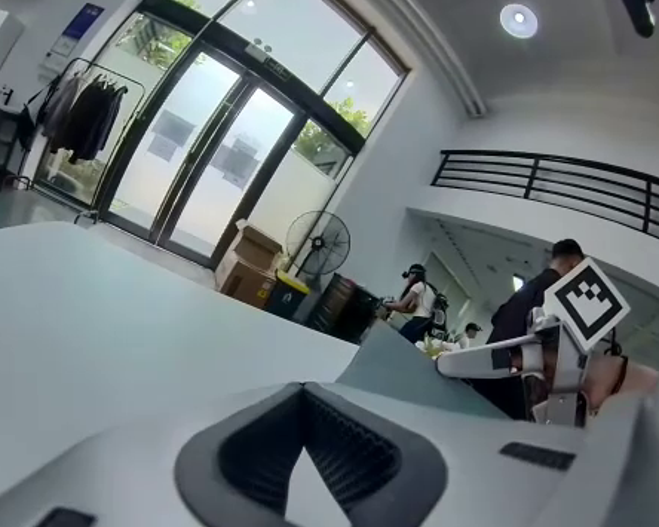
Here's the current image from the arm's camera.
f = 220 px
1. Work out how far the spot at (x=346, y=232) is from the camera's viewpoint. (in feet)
9.7
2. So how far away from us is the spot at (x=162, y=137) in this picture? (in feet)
6.2
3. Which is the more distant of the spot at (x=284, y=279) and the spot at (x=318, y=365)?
spot at (x=284, y=279)
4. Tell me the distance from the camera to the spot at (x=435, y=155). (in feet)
11.7
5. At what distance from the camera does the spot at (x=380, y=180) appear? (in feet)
10.4
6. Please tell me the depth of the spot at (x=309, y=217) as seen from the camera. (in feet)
10.1
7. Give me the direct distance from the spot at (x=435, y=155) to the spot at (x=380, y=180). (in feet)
4.3
